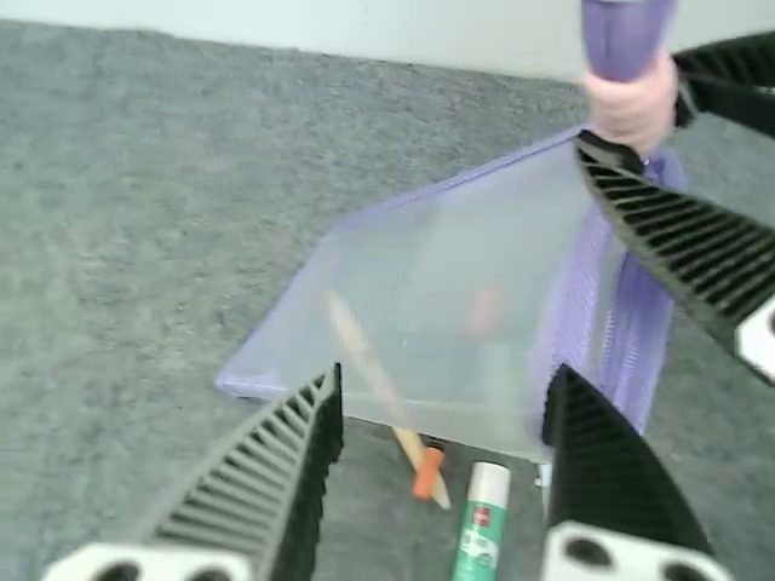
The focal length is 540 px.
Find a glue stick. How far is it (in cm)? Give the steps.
Pixel: (491, 478)
Edge pixels: (464, 520), (503, 527)
Apparent size = sqrt((503 - 464)^2 + (527 - 520)^2) = 40 px
True size: about 2.1 cm
Distance from the camera = focal length * true size / apparent size = 540 * 2.1 / 40 = 28.4 cm
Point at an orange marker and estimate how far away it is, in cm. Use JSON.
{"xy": [429, 471], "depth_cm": 29.1}
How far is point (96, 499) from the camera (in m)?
0.274
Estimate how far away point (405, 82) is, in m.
0.431
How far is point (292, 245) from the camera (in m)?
0.353
